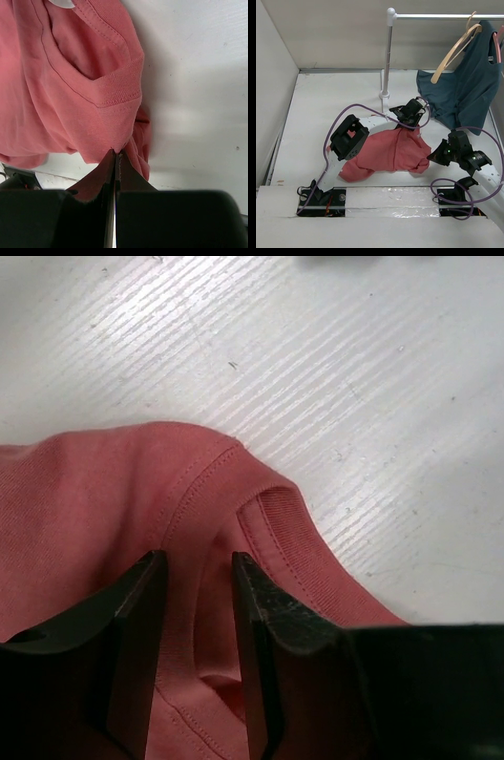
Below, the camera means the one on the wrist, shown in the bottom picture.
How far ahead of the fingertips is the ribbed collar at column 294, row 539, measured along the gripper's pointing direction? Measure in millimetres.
10
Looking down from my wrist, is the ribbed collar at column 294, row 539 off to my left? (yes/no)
no
